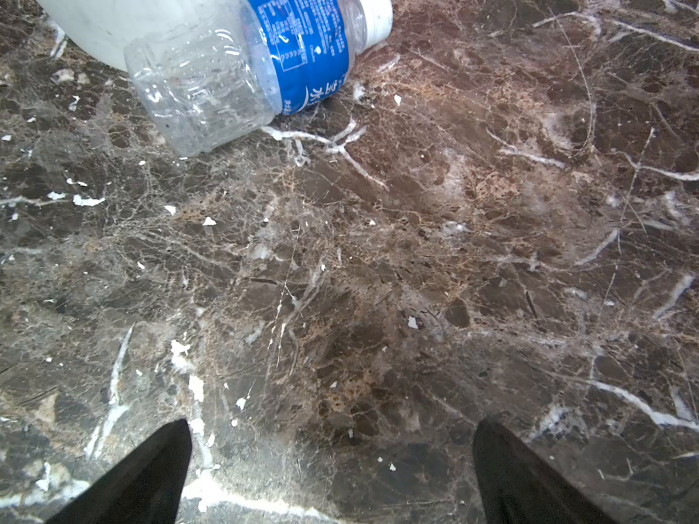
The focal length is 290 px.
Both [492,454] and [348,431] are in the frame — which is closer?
[492,454]

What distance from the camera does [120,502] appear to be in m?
0.061

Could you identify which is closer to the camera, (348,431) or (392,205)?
(348,431)

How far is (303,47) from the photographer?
169 millimetres

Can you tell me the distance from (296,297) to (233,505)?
0.114 m

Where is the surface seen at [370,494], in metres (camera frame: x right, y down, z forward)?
(0.012, 0.124, 0.165)

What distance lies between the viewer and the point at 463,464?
17.3 centimetres

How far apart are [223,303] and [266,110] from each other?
117mm

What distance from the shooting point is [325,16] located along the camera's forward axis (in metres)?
0.169

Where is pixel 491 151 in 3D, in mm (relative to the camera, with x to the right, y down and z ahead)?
(103, -75, 227)

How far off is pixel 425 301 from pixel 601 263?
0.125m

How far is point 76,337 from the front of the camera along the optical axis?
0.170m

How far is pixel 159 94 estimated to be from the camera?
15.3 cm

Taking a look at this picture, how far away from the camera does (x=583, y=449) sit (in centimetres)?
18.1

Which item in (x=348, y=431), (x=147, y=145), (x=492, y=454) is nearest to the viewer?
(x=492, y=454)

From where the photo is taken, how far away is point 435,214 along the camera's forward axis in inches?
8.29

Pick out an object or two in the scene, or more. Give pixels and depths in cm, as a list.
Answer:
- blue-labelled bottle (245, 68): 16.3 cm

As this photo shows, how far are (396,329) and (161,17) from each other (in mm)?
228
